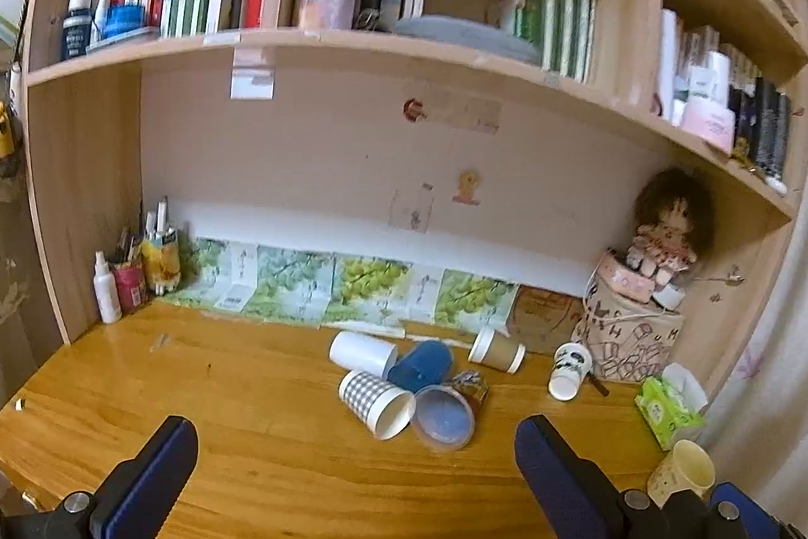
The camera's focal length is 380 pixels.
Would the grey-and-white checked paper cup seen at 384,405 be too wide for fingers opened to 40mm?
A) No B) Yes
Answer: B
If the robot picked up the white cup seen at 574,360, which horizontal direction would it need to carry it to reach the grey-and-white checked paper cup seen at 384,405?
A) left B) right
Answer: A
